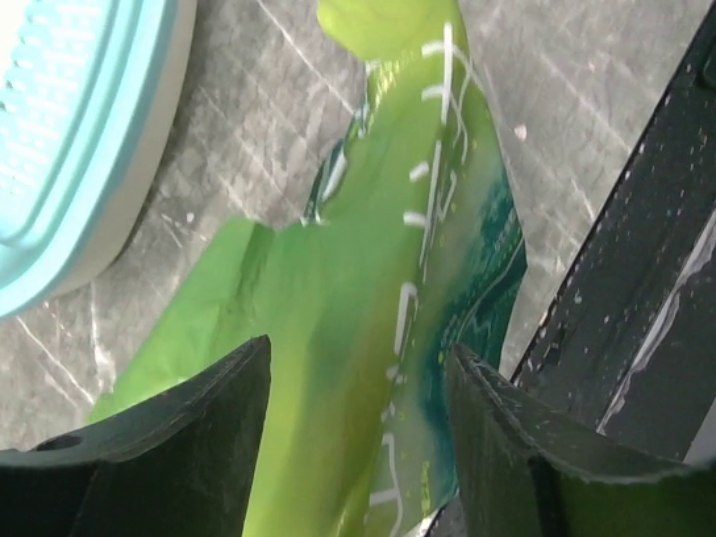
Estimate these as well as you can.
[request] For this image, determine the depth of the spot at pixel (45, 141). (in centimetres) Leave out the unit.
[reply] 28.9
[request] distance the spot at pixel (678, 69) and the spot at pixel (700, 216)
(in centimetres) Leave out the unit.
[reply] 10.3
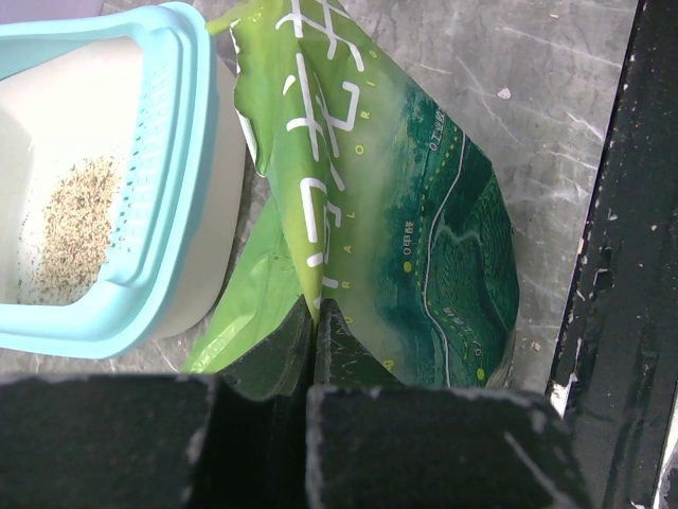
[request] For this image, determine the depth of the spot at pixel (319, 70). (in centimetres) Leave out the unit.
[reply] 15.3
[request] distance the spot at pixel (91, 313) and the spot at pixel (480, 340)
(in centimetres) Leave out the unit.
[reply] 27.6
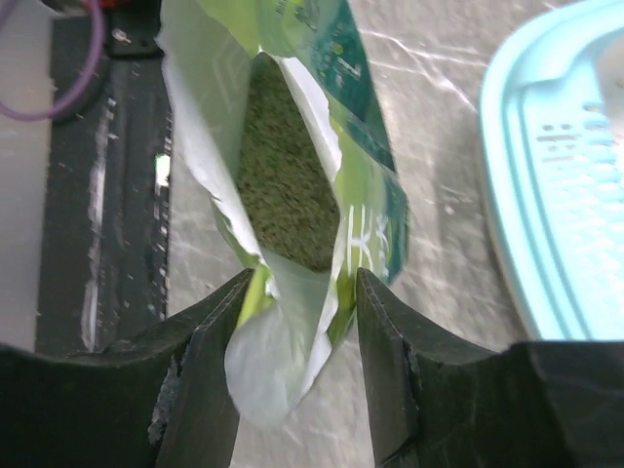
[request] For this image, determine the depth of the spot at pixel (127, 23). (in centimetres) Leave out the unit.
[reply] 37.7
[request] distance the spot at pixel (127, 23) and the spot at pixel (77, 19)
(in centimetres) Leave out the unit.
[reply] 5.4
